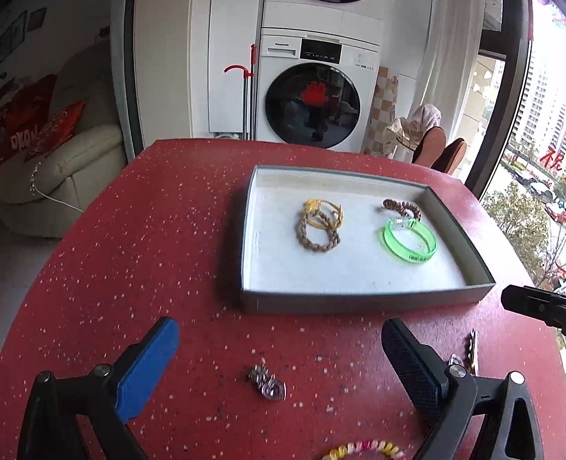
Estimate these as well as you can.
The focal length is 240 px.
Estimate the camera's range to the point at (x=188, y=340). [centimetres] 17.6 cm
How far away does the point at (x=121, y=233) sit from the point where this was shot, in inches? 10.4 in
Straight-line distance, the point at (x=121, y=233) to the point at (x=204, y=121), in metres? 1.082 m
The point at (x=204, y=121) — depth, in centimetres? 115.6 cm
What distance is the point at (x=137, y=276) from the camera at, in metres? 0.218 m
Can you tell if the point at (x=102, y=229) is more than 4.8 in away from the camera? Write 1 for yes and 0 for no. 1
